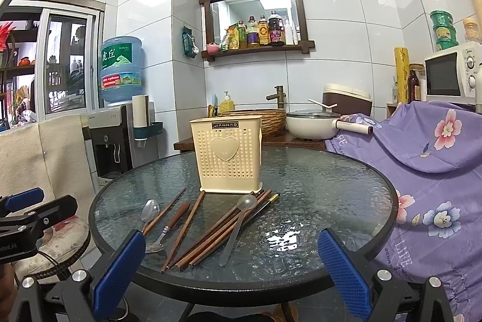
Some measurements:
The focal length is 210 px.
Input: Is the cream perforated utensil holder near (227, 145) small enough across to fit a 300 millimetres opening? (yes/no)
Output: yes
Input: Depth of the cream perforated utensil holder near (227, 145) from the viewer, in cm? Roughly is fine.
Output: Its depth is about 42 centimetres.
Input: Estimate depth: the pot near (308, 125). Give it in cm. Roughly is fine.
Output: Looks like 91 centimetres.
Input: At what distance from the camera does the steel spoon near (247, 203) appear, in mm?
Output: It's roughly 361 millimetres from the lens.
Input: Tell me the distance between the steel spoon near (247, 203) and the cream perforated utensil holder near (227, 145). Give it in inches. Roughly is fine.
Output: About 5 inches.
